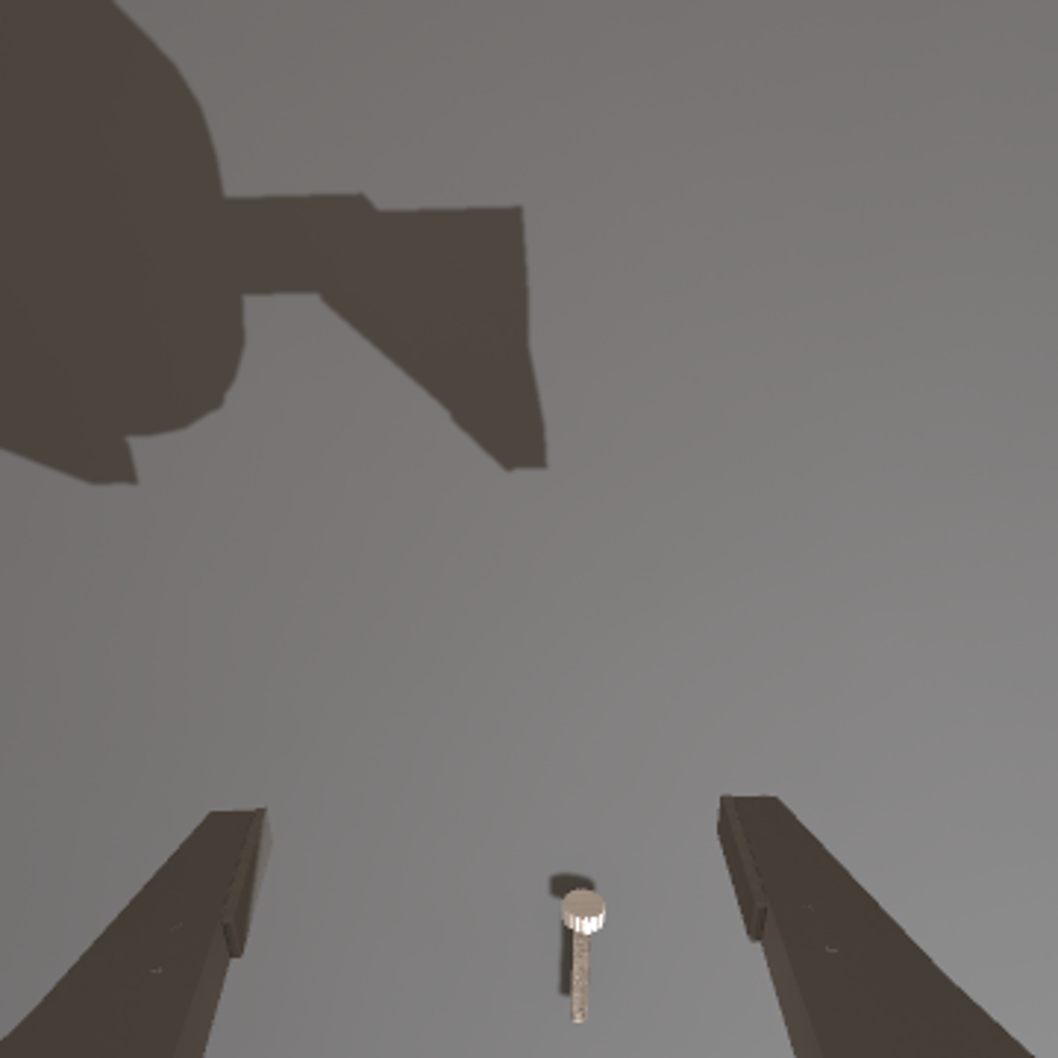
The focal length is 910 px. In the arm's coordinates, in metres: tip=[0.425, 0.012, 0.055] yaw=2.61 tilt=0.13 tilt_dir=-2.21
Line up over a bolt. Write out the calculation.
Bolt: at (583, 915)
Where the gripper would land: (489, 632)
Gap right in the picture ≈ 0.019 m
Gap up in the picture ≈ -0.066 m
Picture right, in the arm's axes = (cos(yaw), sin(yaw)) = (cos(2.61), sin(2.61)) = (-0.862, 0.507)
Picture up, in the arm's axes = (-sin(yaw), cos(yaw)) = (-0.507, -0.862)
Move = gap right × picture right + gap up × picture up = 0.019 × (-0.862, 0.507) + (-0.066) × (-0.507, -0.862) = (0.017, 0.067) m
Goal = tip + move = (0.425, 0.012) + (0.017, 0.067) = (0.442, 0.079) m
Length of the move = √(0.017² + 0.067²) = 0.069 m
Lined up before moving (within 0.02 m)? 0.069 ≥ 0.02, so no
